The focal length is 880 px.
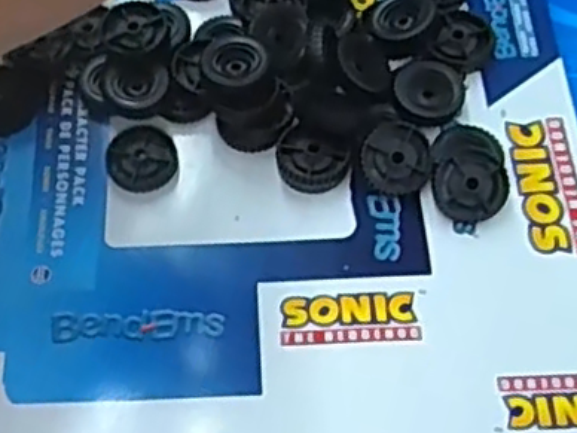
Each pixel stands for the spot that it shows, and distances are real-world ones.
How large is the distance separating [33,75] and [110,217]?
0.119m

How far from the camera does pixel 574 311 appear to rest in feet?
1.698

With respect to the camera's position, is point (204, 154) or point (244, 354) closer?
point (244, 354)

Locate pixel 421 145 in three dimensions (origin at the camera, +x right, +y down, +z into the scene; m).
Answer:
(0.081, -0.044, 0.551)

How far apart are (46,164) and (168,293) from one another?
4.92 inches

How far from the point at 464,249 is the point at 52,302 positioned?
0.808ft

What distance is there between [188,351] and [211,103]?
16.3 cm

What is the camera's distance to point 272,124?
21.63 inches

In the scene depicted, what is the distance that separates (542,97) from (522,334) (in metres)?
0.165

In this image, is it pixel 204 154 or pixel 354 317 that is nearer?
pixel 354 317

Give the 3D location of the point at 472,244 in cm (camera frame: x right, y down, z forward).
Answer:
(10.9, 1.7, 53.7)

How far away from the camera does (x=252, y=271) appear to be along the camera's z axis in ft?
1.721

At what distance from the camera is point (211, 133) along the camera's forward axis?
573 millimetres

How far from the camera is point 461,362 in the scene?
50.0 cm

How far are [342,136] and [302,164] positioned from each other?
0.031 metres

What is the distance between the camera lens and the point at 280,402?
1.607 feet

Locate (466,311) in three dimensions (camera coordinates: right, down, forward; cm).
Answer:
(10.1, 5.5, 51.6)

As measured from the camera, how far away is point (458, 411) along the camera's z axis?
48.7 centimetres

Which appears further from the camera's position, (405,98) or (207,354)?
(405,98)

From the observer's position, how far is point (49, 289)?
51.8 centimetres

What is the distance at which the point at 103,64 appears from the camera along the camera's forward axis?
1.923 ft
